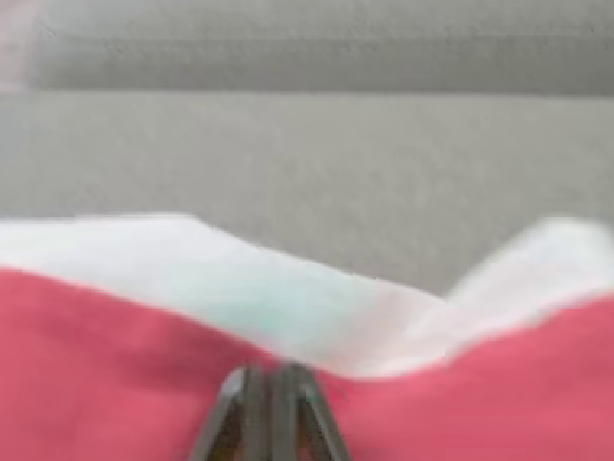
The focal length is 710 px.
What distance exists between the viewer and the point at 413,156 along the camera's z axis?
211 millimetres

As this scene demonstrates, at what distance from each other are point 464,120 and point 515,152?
24mm

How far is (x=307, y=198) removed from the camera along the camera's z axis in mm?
192

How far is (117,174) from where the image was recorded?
20.7cm

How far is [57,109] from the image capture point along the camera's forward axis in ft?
0.825

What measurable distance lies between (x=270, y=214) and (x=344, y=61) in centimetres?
24.2

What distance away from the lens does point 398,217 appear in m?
0.183

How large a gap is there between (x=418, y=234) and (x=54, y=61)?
0.335 m

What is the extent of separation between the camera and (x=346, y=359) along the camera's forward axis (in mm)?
118

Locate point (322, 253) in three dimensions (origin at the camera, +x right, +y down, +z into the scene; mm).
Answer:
(4, 6, 170)

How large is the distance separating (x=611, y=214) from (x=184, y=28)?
0.301 m

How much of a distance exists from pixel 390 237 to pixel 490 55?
10.05 inches

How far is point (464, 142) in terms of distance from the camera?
0.715 feet

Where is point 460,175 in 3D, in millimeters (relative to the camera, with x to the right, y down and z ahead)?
(41, -14, 201)

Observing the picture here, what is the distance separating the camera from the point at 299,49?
412 millimetres

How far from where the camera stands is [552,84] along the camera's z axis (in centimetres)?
39.9

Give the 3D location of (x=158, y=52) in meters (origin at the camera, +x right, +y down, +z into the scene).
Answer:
(-0.086, -0.100, 0.422)
